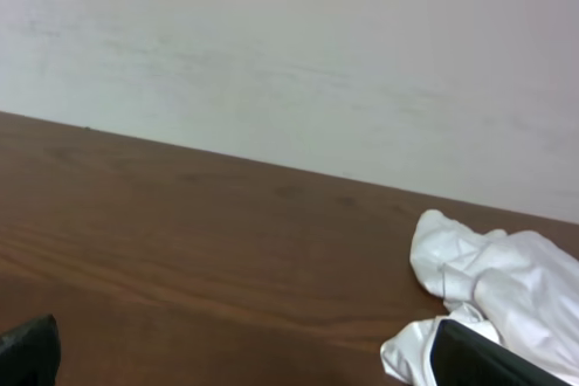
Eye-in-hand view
- How far must the jaws travel forward to reach the level of the white cloth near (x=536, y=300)? Measure in m. Digits only.
= 0.220
- Is the white cloth located on the left relative to the gripper in this image? (Y/N)
= N
